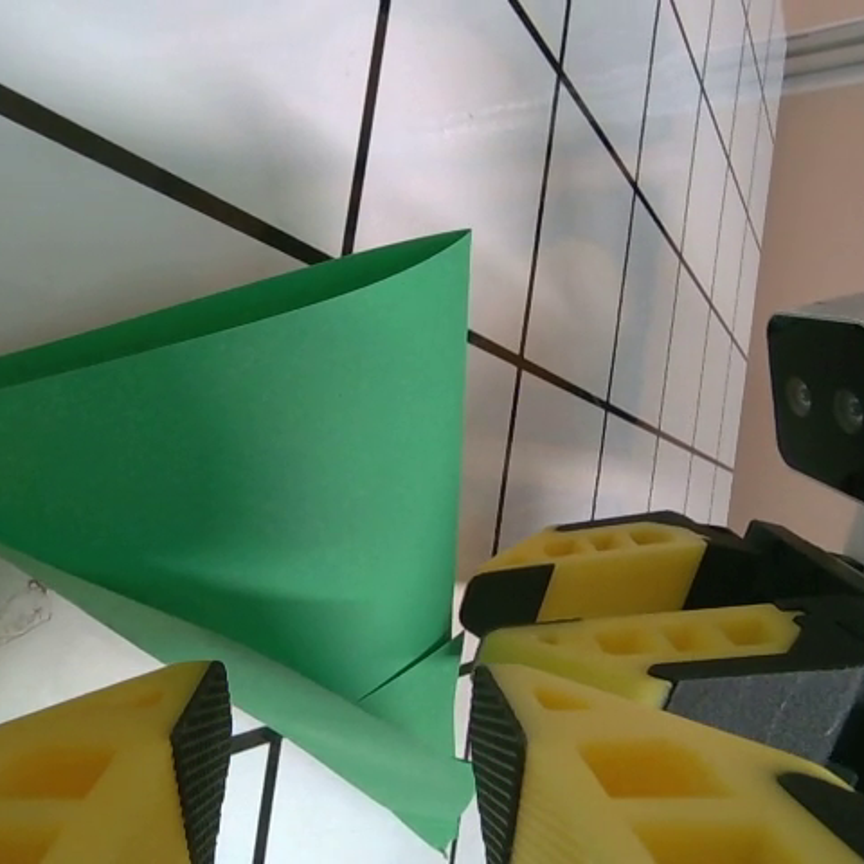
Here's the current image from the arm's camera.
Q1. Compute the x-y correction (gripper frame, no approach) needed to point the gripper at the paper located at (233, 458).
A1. 1.7 cm left, 2.3 cm up

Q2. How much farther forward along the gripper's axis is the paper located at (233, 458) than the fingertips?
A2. 2.3 cm

